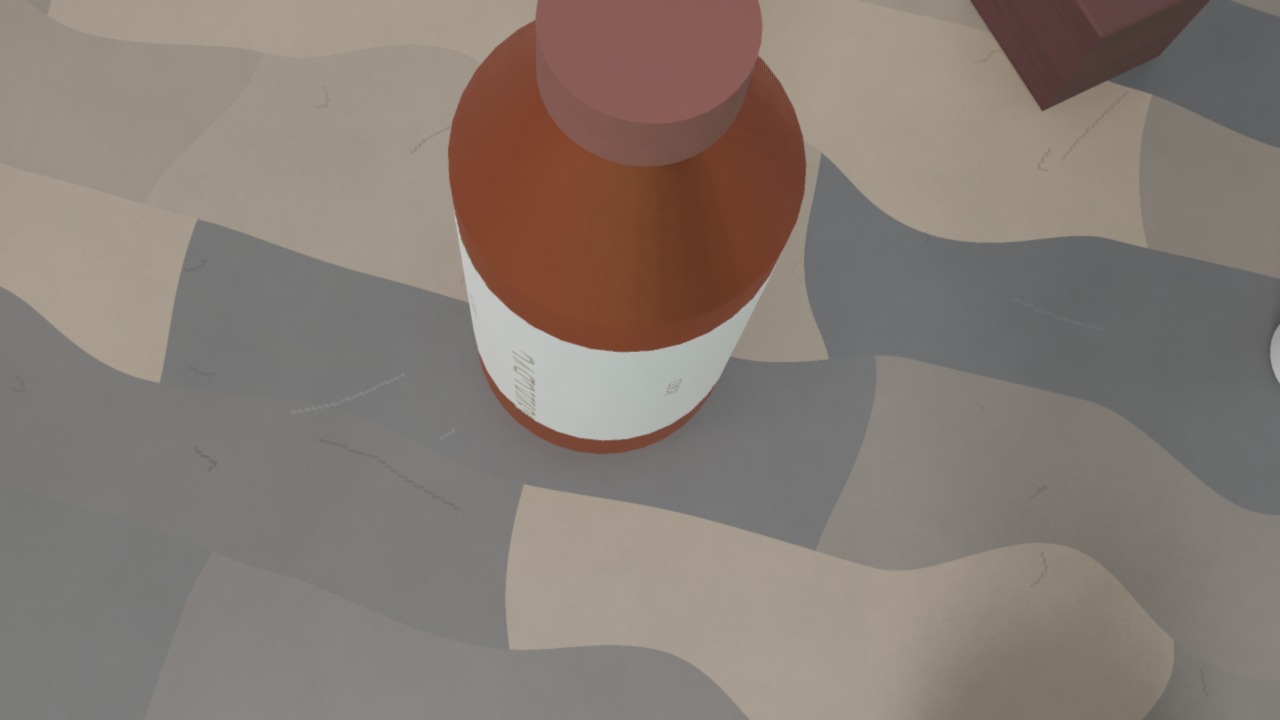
How far is the surface at <452, 401> from me, looking through this camera, in millimeters? A rough figure will do.
=> The surface at <452, 401> sits about 291 mm away.
How far is the bottle at <620, 210> from me, looking through this camera, in millimeters? A rough figure will do.
=> The bottle at <620, 210> sits about 184 mm away.
How far is the surface at <549, 400> from me, looking through this camera, in millimeters? A rough figure will do.
=> The surface at <549, 400> sits about 254 mm away.
How far is the surface at <788, 406> from me, looking through this camera, in millimeters? A rough figure will do.
=> The surface at <788, 406> sits about 297 mm away.
How far is the surface at <772, 462> from me, looking through this camera, in millimeters? A rough figure will do.
=> The surface at <772, 462> sits about 293 mm away.
